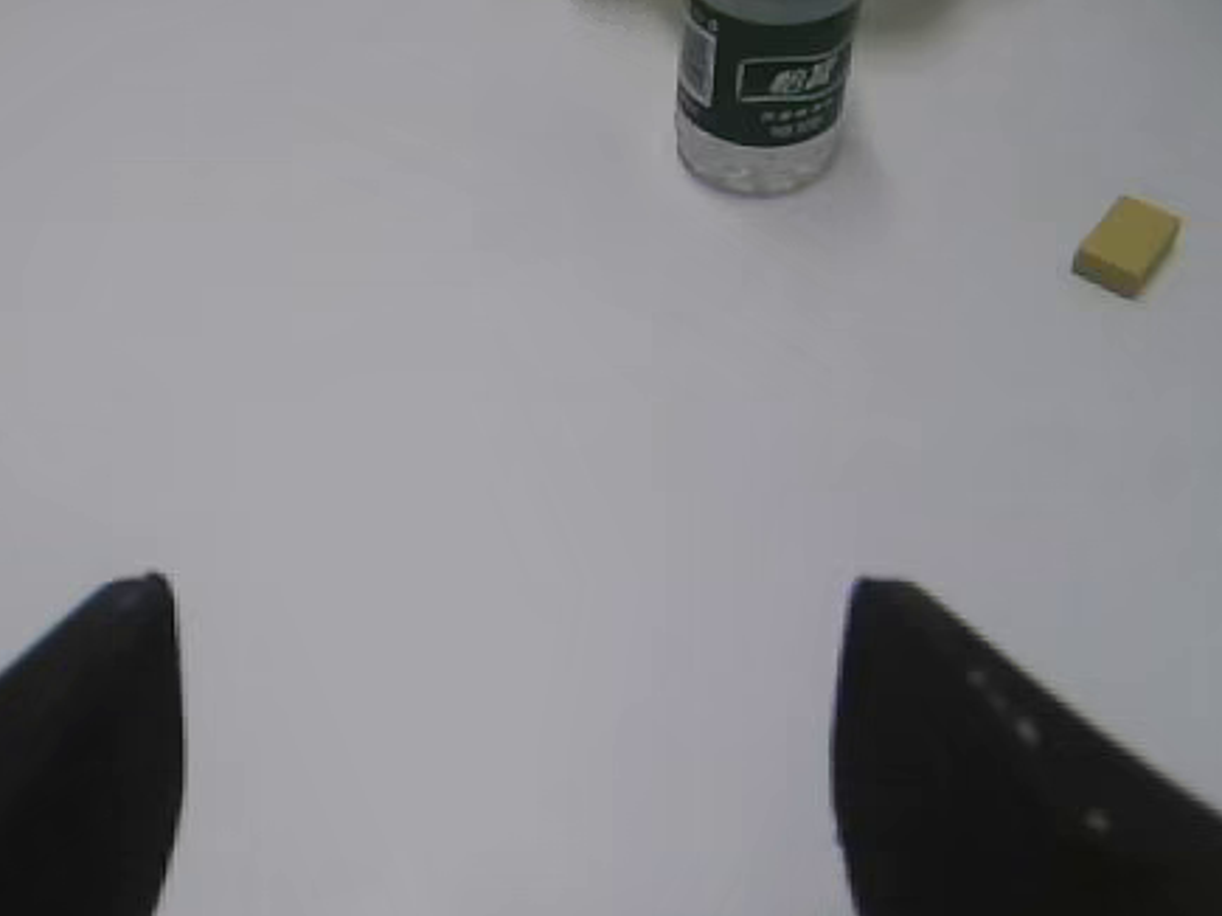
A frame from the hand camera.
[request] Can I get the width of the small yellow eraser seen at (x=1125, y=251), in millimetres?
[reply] 22 mm
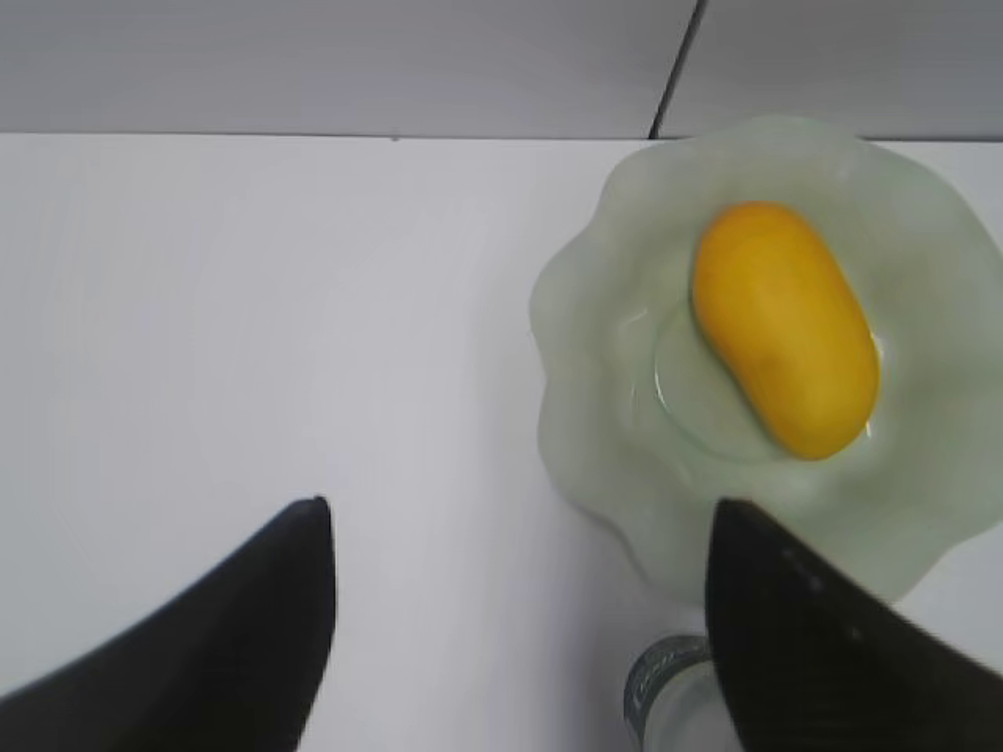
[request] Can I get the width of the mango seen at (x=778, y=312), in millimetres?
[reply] 65 mm
